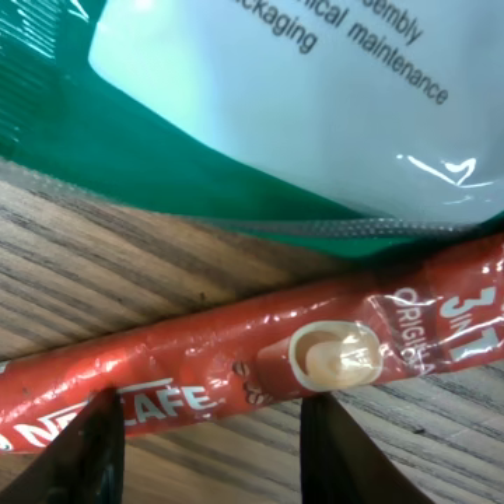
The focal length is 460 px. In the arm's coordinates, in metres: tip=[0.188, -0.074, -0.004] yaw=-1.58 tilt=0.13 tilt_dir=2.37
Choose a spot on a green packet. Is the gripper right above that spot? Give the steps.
Green packet: pixel (345, 126)
Going straight down, the gripper lands at: (209, 412)
Offset right in the picture ~ 0.018 m
Offset up in the picture ~ 0.062 m
Picture right, in the arm's axes = (cos(yaw), sin(yaw)) = (cos(-1.58), sin(-1.58)) = (-0.009, -1.000)
Picture up, in the arm's axes = (-sin(yaw), cos(yaw)) = (1.000, -0.009)
Move = offset right * picture right + offset up * picture up = 0.018 * (-0.009, -1.000) + 0.062 * (1.000, -0.009) = (0.062, -0.019) m
Target = tip + move = (0.188, -0.074) + (0.062, -0.019) = (0.250, -0.093) m
Length of the move = sqrt(0.062**2 + (-0.019)**2) = 0.065 m
Lined up (within 0.02 m)? 0.065 >= 0.02, so no
